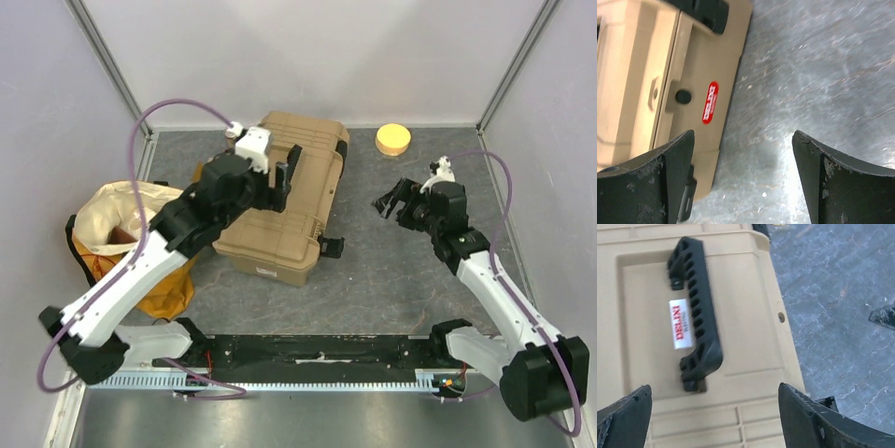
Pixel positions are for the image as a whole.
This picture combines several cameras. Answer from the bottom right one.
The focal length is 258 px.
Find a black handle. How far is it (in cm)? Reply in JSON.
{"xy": [694, 321], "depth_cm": 22.9}
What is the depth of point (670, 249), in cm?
29.1
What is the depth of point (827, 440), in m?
0.09
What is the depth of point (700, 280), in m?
0.23
